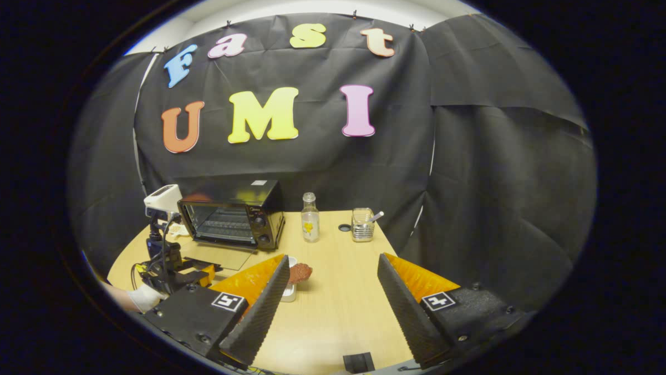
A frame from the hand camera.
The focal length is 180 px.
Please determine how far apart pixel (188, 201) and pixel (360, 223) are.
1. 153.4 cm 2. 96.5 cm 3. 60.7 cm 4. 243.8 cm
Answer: 3.
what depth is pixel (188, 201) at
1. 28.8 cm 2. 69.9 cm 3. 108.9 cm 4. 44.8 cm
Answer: 4.
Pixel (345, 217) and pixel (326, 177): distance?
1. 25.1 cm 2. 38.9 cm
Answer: 1.
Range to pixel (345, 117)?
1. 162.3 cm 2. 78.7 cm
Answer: 2.
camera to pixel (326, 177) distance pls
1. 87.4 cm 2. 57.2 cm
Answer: 1.
